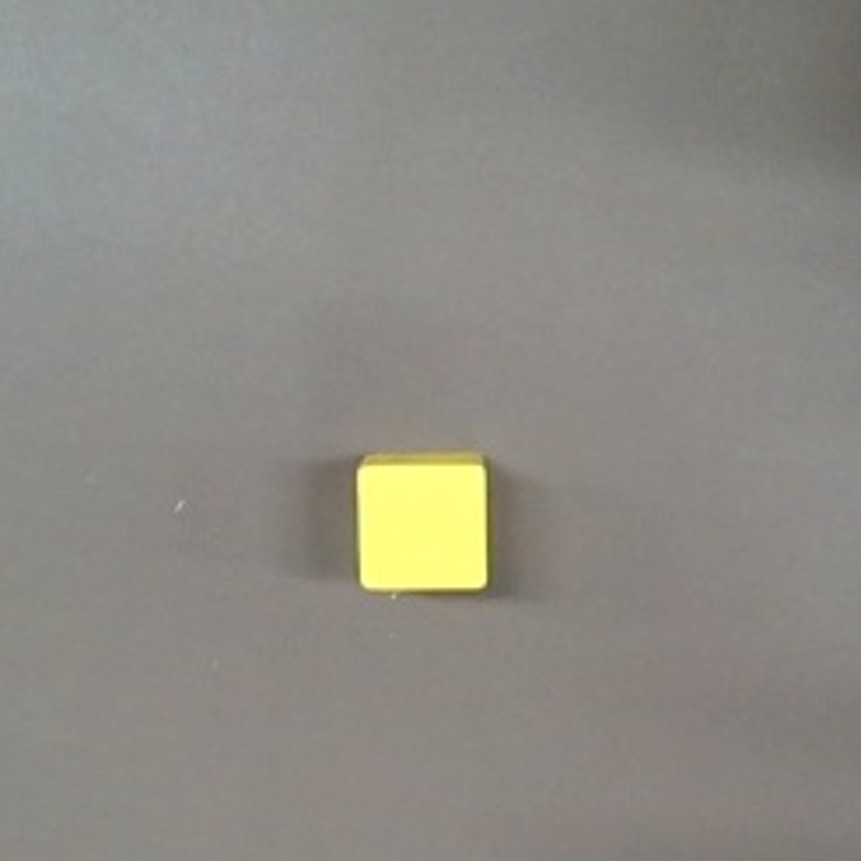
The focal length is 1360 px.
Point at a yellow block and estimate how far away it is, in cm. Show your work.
Pixel: (425, 502)
Opposite edges: (423, 456), (423, 589)
Size in pixels = 589 − 456 = 133 px
Actual size ≈ 5.2 cm
Depth = focal length × actual size / size in pixels = 1360 × 5.2 / 133 = 53.2 cm
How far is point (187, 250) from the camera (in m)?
0.557
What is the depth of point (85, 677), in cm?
59.3
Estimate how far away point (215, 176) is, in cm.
55.1
